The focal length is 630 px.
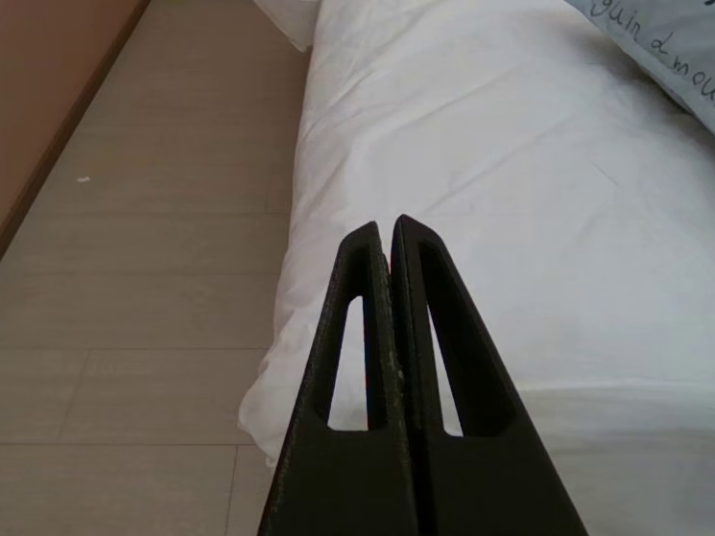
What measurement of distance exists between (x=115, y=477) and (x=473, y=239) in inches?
29.45

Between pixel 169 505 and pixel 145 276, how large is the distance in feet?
1.692

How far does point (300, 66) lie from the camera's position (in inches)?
77.33

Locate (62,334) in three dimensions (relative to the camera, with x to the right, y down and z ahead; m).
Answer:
(-0.565, 0.126, 1.163)

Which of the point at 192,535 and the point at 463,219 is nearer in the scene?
the point at 463,219

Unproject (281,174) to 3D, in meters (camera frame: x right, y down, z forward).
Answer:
(-0.192, -0.235, 1.556)

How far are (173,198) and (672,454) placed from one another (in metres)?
1.260

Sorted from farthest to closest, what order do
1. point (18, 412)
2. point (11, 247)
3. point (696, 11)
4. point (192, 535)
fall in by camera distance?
1. point (11, 247)
2. point (18, 412)
3. point (192, 535)
4. point (696, 11)

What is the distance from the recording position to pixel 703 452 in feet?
1.489

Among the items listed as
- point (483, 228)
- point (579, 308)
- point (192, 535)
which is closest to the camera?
point (579, 308)

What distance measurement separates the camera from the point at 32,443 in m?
0.997

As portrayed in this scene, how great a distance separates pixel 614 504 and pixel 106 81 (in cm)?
186.6

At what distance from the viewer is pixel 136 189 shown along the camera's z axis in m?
1.500

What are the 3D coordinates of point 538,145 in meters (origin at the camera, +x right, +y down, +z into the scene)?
(0.171, -0.117, 0.596)

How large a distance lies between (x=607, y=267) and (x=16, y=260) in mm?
1238

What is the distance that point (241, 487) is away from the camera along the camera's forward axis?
954 millimetres

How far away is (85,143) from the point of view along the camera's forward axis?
1640 mm

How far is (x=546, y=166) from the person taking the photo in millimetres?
570

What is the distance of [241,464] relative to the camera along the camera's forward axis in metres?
0.983

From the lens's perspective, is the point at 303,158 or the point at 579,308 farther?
the point at 303,158

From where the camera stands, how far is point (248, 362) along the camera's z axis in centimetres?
112.8

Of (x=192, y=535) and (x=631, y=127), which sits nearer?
(x=631, y=127)

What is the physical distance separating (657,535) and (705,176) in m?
0.313
